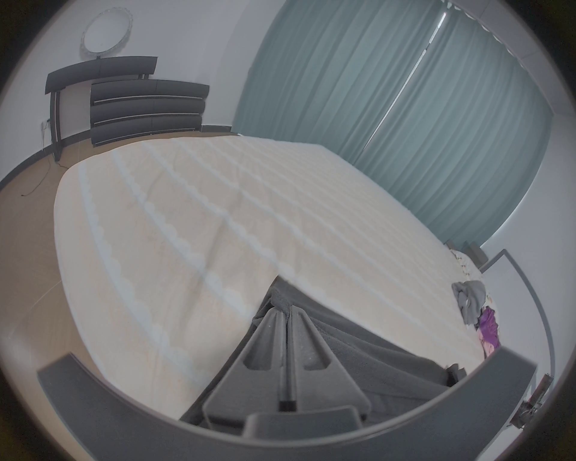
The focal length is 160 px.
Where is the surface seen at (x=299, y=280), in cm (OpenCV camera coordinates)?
(1.7, 6.6, 20.1)

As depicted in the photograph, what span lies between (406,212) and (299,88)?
61.52 inches

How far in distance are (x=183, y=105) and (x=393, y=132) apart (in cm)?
206.8

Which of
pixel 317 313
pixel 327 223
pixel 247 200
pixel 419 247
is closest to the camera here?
pixel 317 313

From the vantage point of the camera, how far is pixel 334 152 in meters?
1.43

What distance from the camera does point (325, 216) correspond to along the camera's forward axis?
0.34m

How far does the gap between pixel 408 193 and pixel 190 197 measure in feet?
5.57

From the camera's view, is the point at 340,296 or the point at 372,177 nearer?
the point at 340,296

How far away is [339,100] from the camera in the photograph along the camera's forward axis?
3.811 ft

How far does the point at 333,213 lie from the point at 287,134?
159.1 cm

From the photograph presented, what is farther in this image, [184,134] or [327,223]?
[184,134]

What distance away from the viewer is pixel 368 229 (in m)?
0.40

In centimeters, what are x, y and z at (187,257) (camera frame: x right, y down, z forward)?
(-10.9, 2.9, 15.3)

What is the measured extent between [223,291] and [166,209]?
0.14m

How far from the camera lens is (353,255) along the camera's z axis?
0.29 meters

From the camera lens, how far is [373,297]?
23.2cm

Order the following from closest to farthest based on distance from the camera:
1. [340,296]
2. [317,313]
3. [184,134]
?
[317,313] < [340,296] < [184,134]

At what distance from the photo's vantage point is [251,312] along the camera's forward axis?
5.79 inches

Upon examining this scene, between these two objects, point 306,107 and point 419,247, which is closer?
point 419,247

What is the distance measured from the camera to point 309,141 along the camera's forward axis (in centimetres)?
149.2

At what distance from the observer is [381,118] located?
3.504ft

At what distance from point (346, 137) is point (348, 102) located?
0.34 meters

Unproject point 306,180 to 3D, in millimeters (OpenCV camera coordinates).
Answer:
(58, -152, 454)
